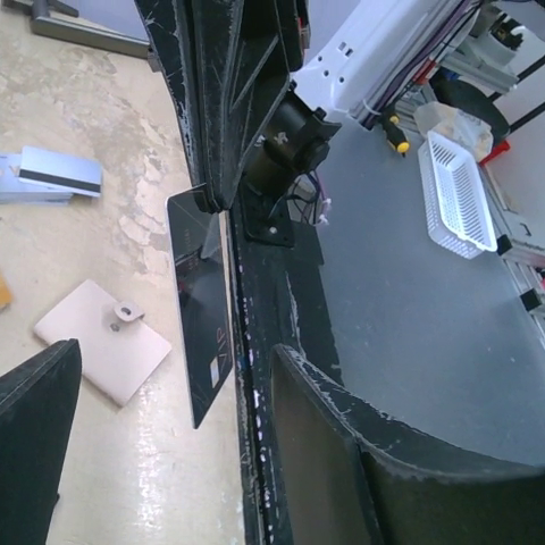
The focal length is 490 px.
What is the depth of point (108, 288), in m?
0.490
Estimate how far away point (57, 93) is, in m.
0.625
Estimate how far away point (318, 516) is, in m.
0.091
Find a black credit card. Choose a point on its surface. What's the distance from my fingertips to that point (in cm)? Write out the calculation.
Where the fingertips would meet: at (174, 357), depth ≈ 14.8 cm
Black credit card: at (198, 254), depth ≈ 17.9 cm
Ahead = object depth - fingertip depth = 17.9 - 14.8 = 3.1 cm
Right of the fingertips ≈ 0.7 cm
Down from the fingertips ≈ -3.2 cm
Straight-line distance = √(ahead² + right² + down²) = √(3.1² + 0.7² + (-3.2)²) = 4.5 cm
